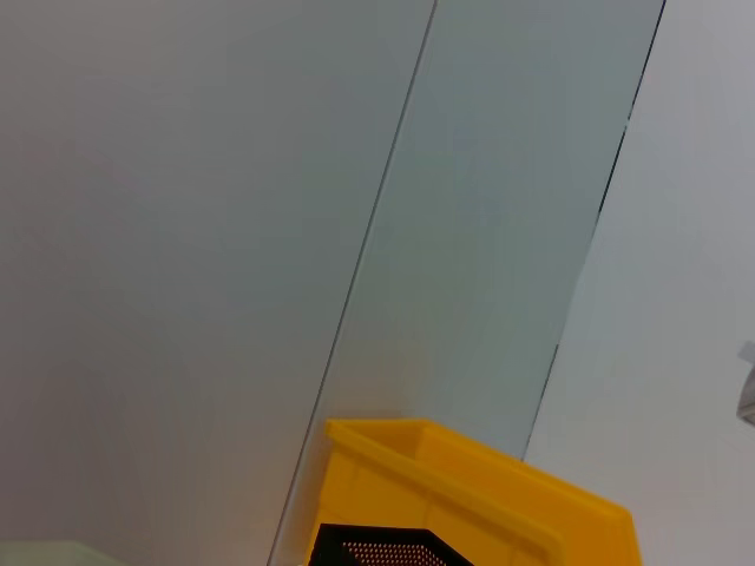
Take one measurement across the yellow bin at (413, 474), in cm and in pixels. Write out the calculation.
Real size: about 21.7 cm
Opposite edges: (324, 482), (621, 507)
Size in the image = sqrt((621 - 324)^2 + (507 - 482)^2) = 298 px
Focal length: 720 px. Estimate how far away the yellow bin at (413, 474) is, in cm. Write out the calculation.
Depth = focal length * real size / size in the image = 720 * 21.7 / 298 = 52.4 cm
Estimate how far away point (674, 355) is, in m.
0.79
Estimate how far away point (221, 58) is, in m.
0.39
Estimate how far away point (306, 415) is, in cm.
52.5
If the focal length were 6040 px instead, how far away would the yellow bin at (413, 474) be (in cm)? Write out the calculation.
Depth = focal length * real size / size in the image = 6040 * 21.7 / 298 = 439.8 cm
